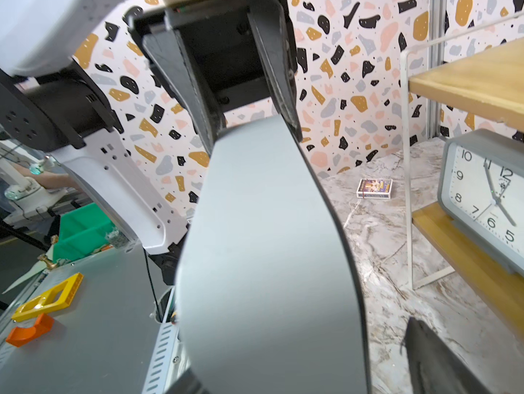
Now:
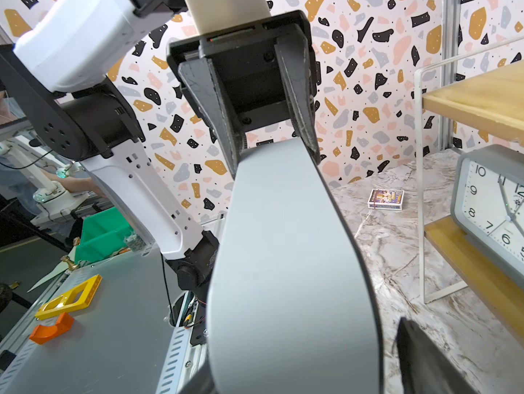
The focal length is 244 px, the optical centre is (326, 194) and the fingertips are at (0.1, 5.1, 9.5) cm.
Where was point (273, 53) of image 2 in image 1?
[247, 24]
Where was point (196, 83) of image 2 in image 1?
[164, 58]
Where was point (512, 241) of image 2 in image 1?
[497, 225]
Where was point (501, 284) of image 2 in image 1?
[486, 267]
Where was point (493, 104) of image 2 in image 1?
[479, 85]
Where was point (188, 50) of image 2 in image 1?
[154, 22]
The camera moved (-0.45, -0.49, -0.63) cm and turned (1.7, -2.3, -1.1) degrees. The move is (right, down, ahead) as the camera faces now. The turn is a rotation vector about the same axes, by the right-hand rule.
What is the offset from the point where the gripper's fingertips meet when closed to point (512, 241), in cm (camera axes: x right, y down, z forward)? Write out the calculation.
Match in image 1: (497, 225)
Lens distortion: small
Without the rotation = (497, 225) rotated by (-1.7, 2.3, 1.1) degrees = (512, 237)
Disparity in y = 237 − 241 = -4 px, too small to triangulate
Depth ≈ 26.7 cm
Right of the camera ≈ 20.4 cm
Down from the camera ≈ 4.9 cm
From the fingertips = (right, down, depth) − fingertips = (20.4, 4.9, 26.7) − (0.1, 5.1, 9.5) = (20.3, -0.2, 17.2) cm
Would the fingertips close on that exact spot? no
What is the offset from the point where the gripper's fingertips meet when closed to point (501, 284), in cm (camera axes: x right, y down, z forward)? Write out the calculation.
Match in image 1: (486, 267)
Lens distortion: small
Without the rotation = (486, 267) rotated by (-1.7, 2.3, 1.1) degrees = (500, 280)
Disparity in y = 280 − 284 = -4 px, too small to triangulate
Depth ≈ 26.2 cm
Right of the camera ≈ 18.8 cm
Down from the camera ≈ 9.0 cm
From the fingertips = (right, down, depth) − fingertips = (18.8, 9.0, 26.2) − (0.1, 5.1, 9.5) = (18.7, 3.9, 16.7) cm
Would the fingertips close on that exact spot? no
